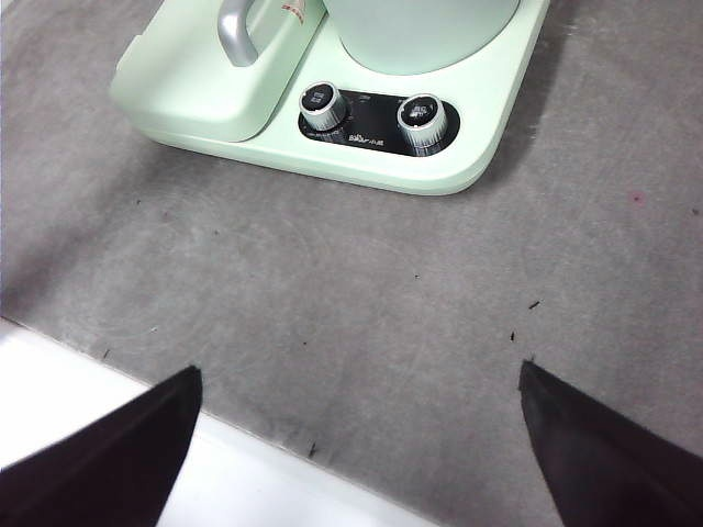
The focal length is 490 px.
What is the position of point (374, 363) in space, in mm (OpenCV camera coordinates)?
(10, 74, 360)

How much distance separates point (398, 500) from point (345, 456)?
0.147ft

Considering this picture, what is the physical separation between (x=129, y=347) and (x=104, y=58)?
16.08 inches

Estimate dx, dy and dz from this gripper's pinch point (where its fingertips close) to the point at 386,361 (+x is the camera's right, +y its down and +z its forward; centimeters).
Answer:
(1.8, 4.3, 23.4)

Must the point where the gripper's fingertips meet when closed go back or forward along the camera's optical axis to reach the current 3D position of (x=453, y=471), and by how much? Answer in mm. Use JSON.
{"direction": "forward", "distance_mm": 192}

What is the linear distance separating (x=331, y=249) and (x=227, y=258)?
0.098 m

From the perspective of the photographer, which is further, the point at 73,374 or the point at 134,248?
the point at 134,248

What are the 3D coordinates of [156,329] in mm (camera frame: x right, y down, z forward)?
(-178, 59, 434)

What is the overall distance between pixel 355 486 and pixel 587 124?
0.317m

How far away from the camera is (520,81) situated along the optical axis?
373 millimetres

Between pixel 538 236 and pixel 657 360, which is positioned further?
pixel 538 236

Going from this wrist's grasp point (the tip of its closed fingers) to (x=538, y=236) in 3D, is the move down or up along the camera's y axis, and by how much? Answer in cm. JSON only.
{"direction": "up", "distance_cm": 4.8}

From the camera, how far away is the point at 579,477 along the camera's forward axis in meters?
0.095

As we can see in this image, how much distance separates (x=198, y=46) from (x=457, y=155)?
0.251 metres

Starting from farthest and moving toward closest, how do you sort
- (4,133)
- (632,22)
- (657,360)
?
(4,133) → (632,22) → (657,360)

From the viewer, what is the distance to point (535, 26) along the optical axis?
0.374 metres

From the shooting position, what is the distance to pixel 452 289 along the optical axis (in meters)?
0.365

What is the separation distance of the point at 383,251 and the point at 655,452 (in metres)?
0.319

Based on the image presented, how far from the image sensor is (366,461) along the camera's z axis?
0.334m

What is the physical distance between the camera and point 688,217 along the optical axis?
1.094 ft

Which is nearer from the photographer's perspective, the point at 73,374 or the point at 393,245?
the point at 393,245

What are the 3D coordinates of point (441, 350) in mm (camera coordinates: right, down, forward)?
(57, 63, 349)

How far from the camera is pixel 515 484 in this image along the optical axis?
0.301 meters

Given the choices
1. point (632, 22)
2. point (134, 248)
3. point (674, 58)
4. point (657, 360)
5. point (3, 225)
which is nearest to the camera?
point (657, 360)

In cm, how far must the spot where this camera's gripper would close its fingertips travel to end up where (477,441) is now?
22.5

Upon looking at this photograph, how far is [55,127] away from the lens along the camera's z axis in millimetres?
605

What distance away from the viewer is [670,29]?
0.395m
